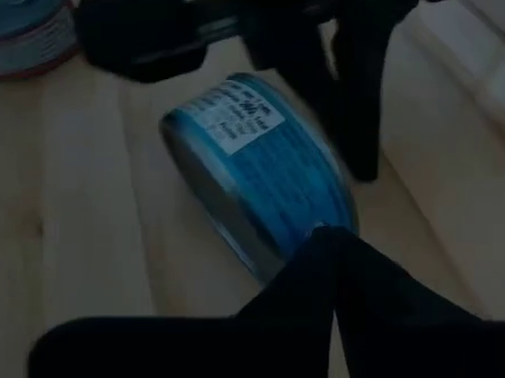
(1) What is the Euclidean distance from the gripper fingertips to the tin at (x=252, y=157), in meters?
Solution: 0.034
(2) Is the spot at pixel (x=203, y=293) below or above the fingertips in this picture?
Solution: below
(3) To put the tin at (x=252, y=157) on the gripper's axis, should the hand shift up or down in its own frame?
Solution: up
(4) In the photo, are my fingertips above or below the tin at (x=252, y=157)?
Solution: below
